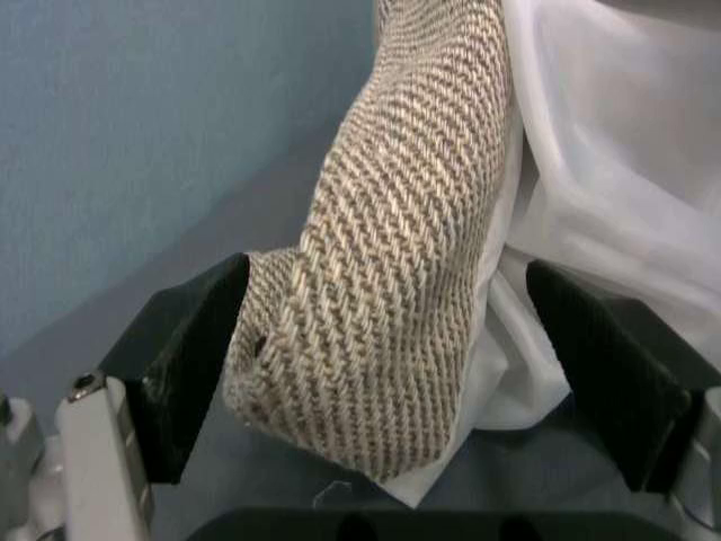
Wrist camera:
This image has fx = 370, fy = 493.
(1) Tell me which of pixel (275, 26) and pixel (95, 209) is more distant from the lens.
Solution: Pixel (275, 26)
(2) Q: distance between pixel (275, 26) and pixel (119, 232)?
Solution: Approx. 0.247 m
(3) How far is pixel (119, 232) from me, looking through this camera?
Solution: Approx. 0.352 m
